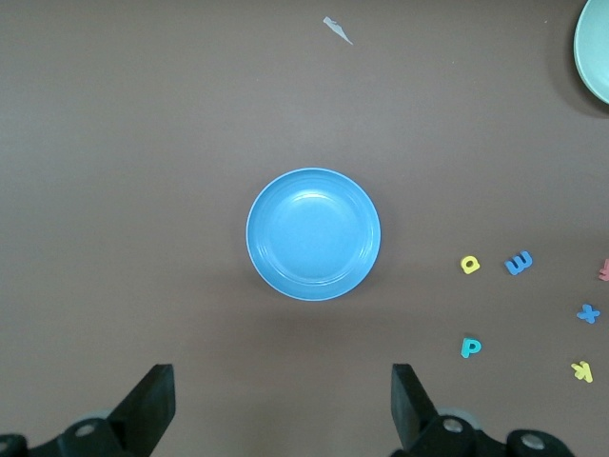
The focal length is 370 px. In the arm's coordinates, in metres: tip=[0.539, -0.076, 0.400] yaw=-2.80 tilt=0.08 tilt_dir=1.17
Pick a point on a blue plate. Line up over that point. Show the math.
Blue plate: pixel (314, 226)
Where the gripper would land: (314, 234)
Error right in the image ≈ 0.000 m
Error up in the image ≈ 0.014 m
Image right, in the arm's axes = (cos(yaw), sin(yaw)) = (cos(-2.80), sin(-2.80)) = (-0.942, -0.335)
Image up, in the arm's axes = (-sin(yaw), cos(yaw)) = (0.335, -0.942)
Move = error right * image right + error up * image up = 0.000 * (-0.942, -0.335) + 0.014 * (0.335, -0.942) = (0.005, -0.013) m
New position = tip + move = (0.539, -0.076) + (0.005, -0.013) = (0.544, -0.089) m
Distance to move = sqrt(0.005^2 + (-0.013)^2) = 0.014 m
Lined up already (within 0.02 m)? 0.014 < 0.02, so yes
